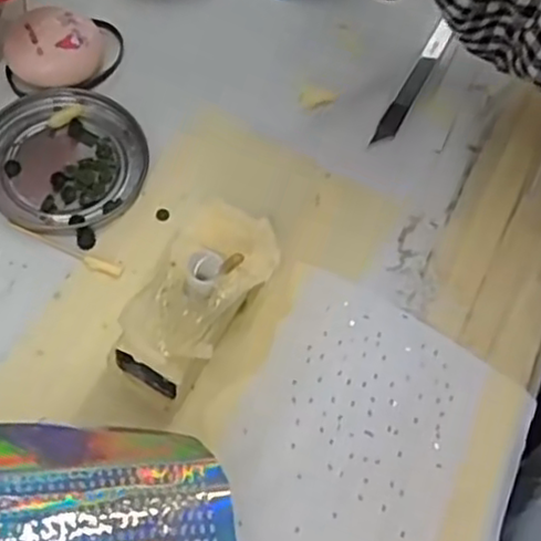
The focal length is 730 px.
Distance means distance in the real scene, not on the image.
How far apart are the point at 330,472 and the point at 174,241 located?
0.110 m

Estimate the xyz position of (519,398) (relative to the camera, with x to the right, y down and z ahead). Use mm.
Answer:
(101, 52, 327)

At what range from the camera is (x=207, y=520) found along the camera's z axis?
216 millimetres

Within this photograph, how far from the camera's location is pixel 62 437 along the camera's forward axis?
0.236m

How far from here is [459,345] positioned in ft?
1.093

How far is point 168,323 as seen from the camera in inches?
10.89

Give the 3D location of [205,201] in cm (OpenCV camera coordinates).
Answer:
(-2.8, -2.9, 30.7)

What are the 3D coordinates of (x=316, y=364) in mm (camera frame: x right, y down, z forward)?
(18, 39, 318)

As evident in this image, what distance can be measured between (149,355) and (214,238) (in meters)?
0.058

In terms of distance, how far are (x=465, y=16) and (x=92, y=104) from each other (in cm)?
17.7

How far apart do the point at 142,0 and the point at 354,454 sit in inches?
10.33

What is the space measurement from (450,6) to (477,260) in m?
0.115

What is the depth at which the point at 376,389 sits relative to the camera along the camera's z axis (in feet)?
1.046

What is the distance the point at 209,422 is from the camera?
300mm

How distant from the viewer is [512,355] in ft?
1.103

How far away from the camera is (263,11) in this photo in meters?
0.402

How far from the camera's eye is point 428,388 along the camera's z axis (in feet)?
1.059
